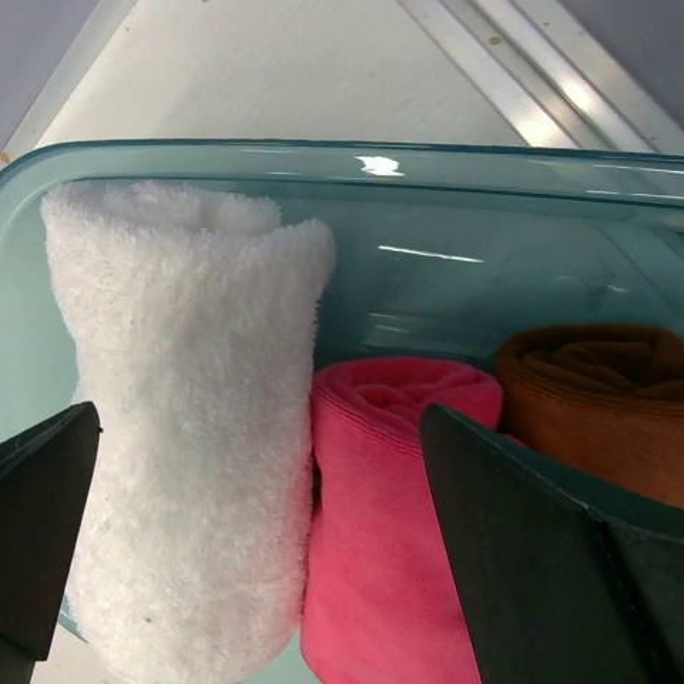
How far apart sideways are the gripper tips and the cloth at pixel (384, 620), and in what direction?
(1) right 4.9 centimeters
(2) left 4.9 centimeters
1
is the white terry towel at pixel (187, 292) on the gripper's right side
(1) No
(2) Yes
1
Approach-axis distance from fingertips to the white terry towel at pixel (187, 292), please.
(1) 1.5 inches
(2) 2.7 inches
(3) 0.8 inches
1
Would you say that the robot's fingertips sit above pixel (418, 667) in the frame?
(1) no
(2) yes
2
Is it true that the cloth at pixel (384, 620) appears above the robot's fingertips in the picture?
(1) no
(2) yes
1
